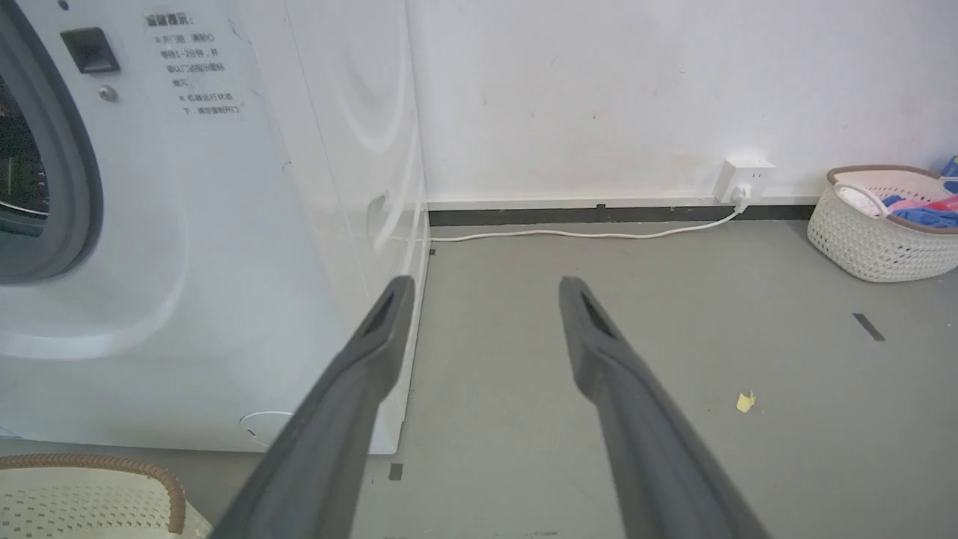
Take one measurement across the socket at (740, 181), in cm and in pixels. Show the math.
Actual size ~ 10.7 cm
Edge pixels: (716, 181), (768, 181)
Size in the image = 768 - 716 = 52 px
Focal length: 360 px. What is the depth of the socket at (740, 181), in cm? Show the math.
Depth = focal length * actual size / size in the image = 360 * 10.7 / 52 = 74.1 cm
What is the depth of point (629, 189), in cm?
80.9
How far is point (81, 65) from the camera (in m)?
0.18
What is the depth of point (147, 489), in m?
0.34
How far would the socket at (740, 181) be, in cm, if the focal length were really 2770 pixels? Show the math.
Depth = focal length * actual size / size in the image = 2770 * 10.7 / 52 = 570.0 cm
